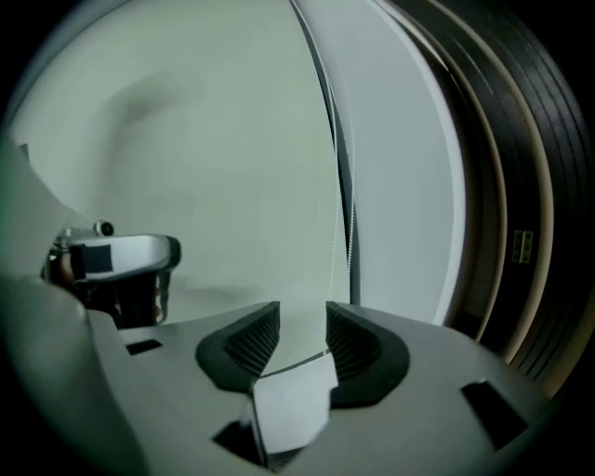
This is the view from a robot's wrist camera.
between pixel column 345, row 183 and pixel column 255, row 352 which is further from camera
Answer in a sentence.
Answer:
The farther one is pixel column 345, row 183.
Is distance camera to pixel column 350, row 114 smaller than 20 cm? (yes/no)
Answer:
No.
What's the range from the camera to pixel column 349, row 123? Answer in a sentence.
Answer:
The depth is 32.1 cm.
Range to pixel column 167, row 257? Answer in a sentence.
Answer:
It's roughly 8.1 cm from the lens.
